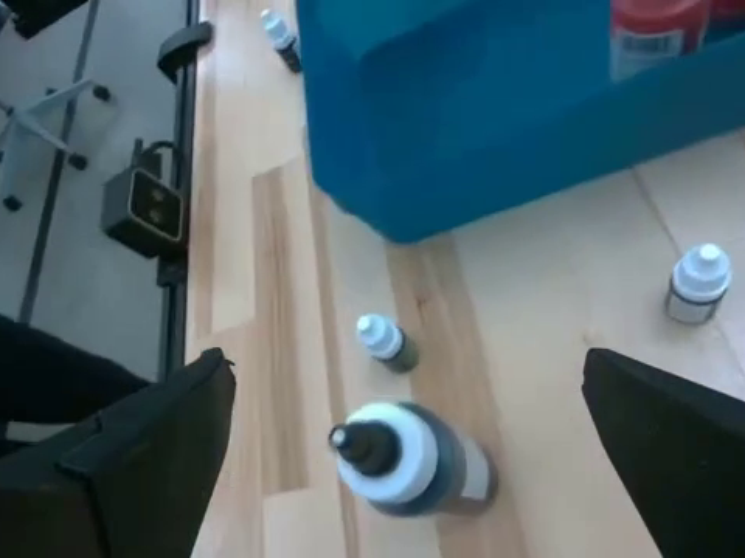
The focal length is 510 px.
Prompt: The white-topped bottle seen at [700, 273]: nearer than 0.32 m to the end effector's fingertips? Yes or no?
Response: yes

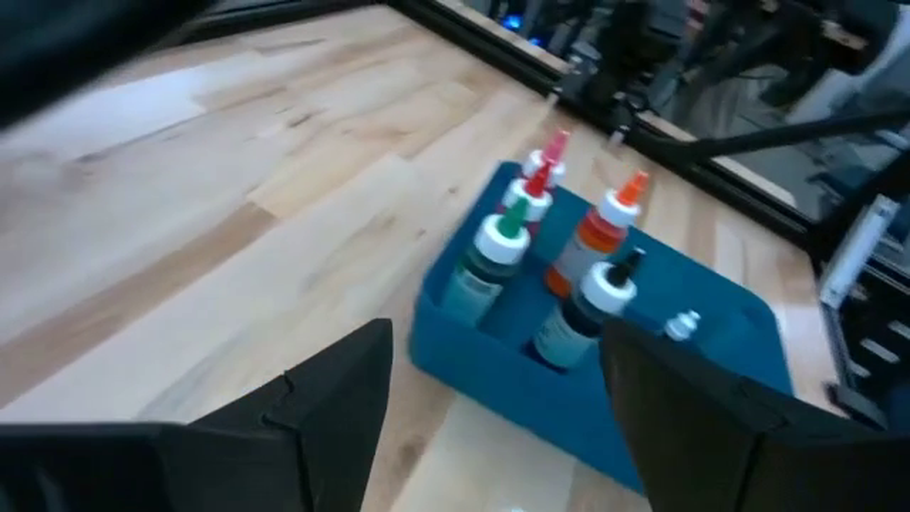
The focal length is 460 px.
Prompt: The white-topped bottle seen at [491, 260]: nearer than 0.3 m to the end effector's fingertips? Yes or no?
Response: yes

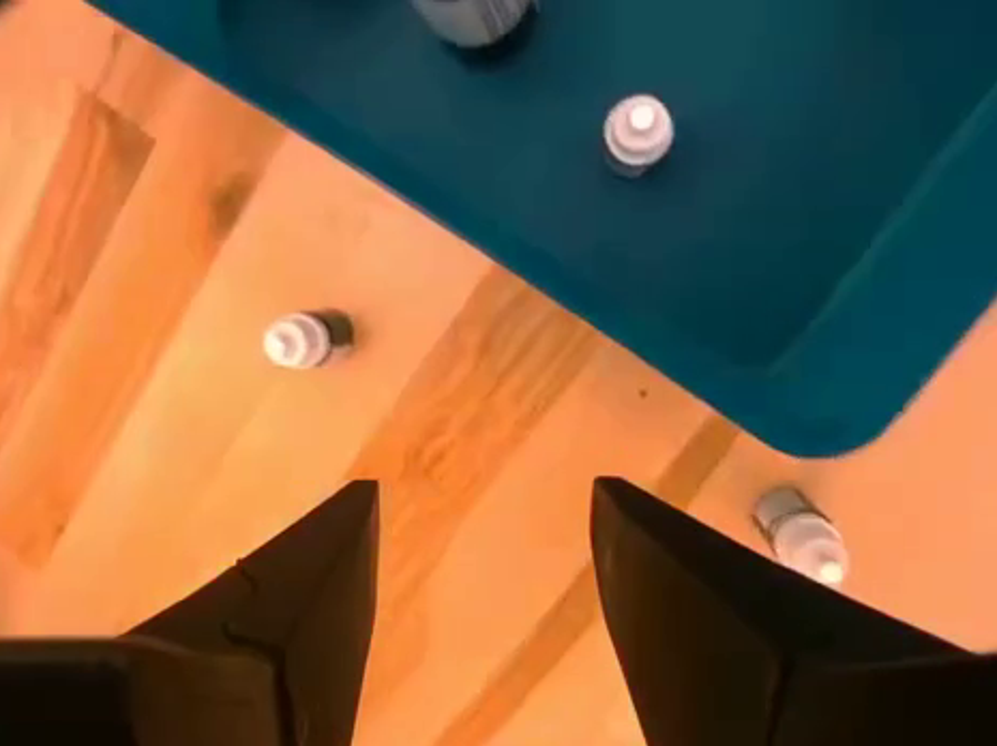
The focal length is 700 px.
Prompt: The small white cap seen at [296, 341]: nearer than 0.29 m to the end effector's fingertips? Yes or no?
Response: yes

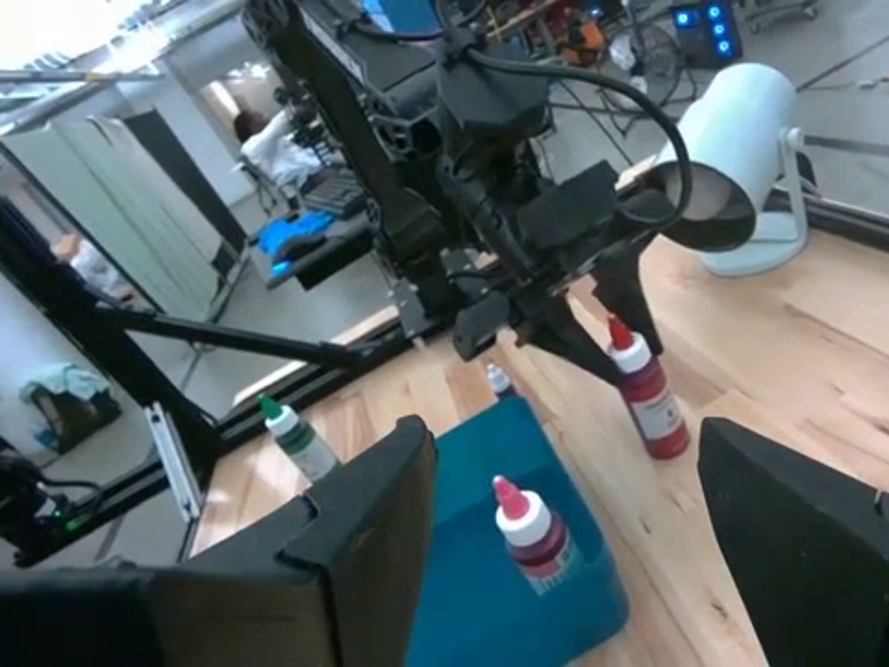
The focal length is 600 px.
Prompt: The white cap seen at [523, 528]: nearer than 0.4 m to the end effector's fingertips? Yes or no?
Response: yes

